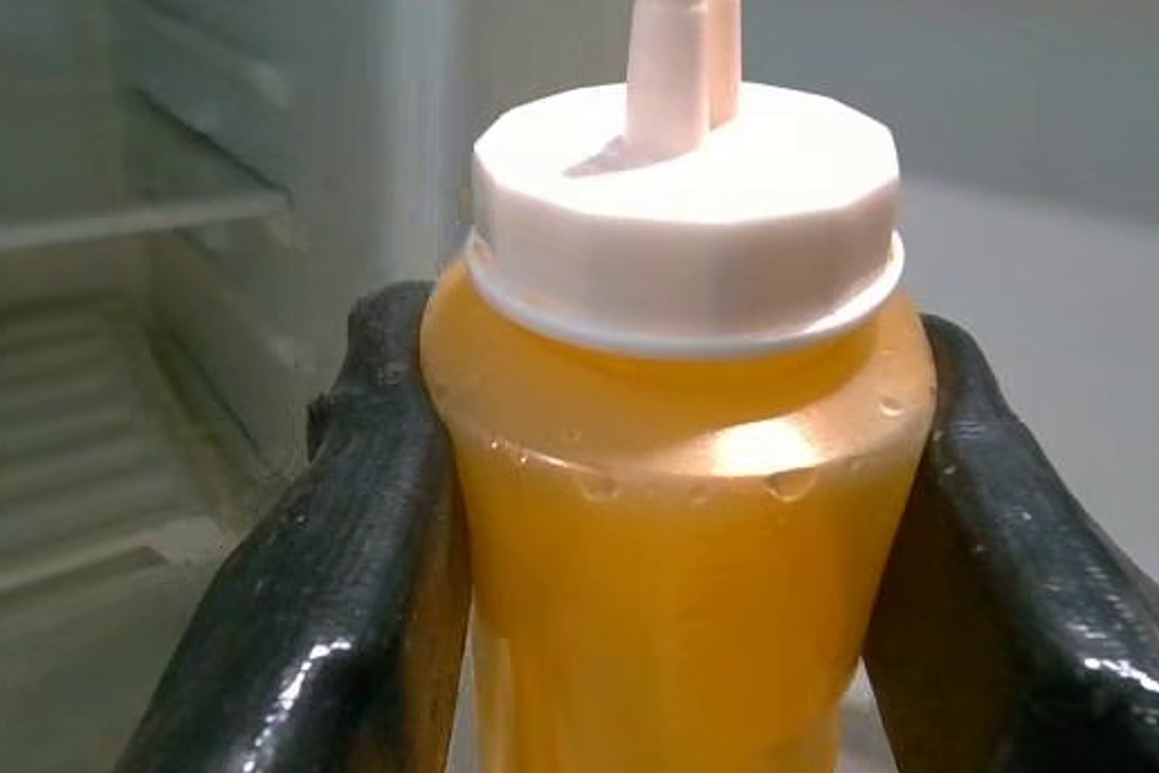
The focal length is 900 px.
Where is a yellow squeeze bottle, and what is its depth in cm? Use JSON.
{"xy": [679, 360], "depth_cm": 6.1}
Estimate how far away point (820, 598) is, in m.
0.07
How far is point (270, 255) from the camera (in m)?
0.41
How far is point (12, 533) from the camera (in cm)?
40.7
